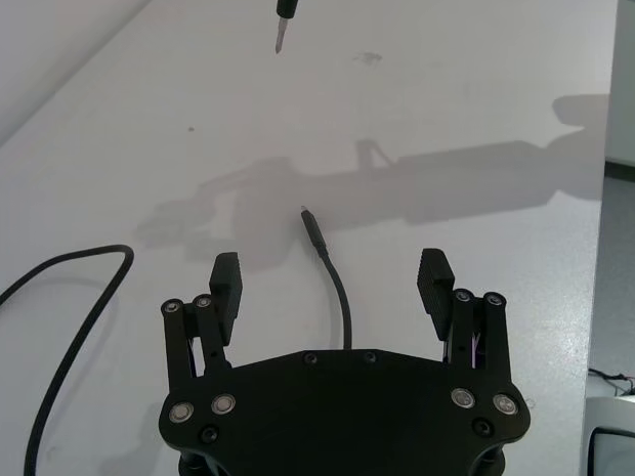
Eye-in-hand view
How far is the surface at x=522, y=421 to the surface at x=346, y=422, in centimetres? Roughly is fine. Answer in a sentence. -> distance from the surface at x=522, y=421 to the surface at x=346, y=422 is roughly 4 centimetres
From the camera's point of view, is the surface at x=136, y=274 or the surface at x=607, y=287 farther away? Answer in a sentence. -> Depth comparison of the surface at x=607, y=287 and the surface at x=136, y=274: the farther is the surface at x=607, y=287.
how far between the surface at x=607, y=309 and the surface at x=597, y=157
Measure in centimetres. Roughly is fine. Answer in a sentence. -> In the real scene, the surface at x=607, y=309 and the surface at x=597, y=157 are separated by 72 centimetres, point to point.
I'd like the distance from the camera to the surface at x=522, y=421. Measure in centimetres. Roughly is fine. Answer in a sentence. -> The surface at x=522, y=421 has a depth from the camera of 9 centimetres.
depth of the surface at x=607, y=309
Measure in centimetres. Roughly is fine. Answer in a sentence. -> Relative to the camera, the surface at x=607, y=309 sits at a depth of 85 centimetres.
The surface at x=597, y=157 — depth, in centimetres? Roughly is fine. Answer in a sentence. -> The z-distance from the camera to the surface at x=597, y=157 is 29 centimetres.
